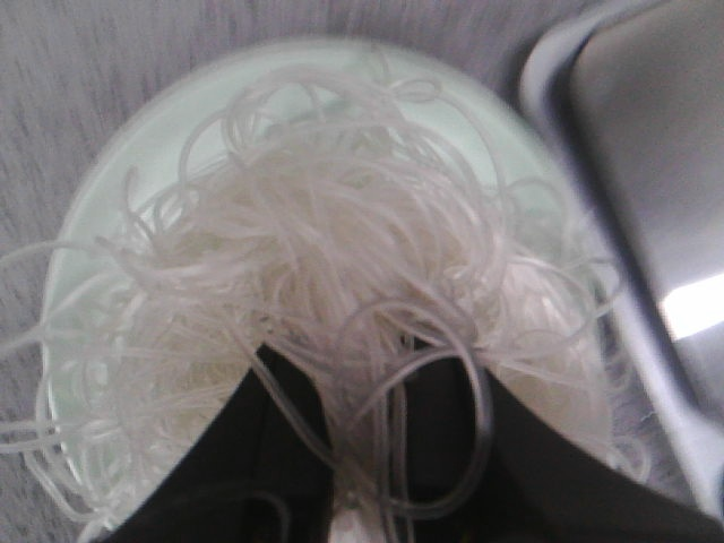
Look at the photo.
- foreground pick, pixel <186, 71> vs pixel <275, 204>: Pixel <275, 204>.
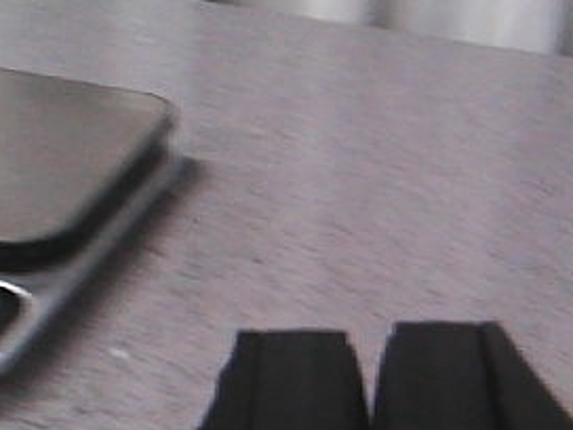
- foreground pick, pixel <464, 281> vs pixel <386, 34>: Pixel <464, 281>.
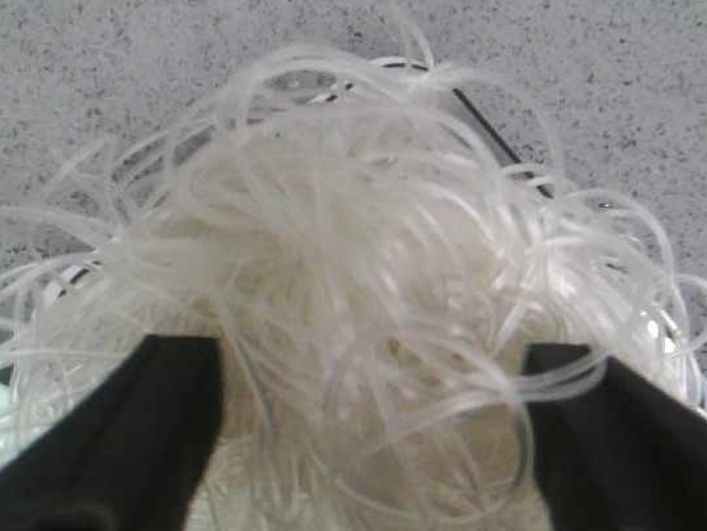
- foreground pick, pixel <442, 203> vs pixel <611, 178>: Pixel <442, 203>.
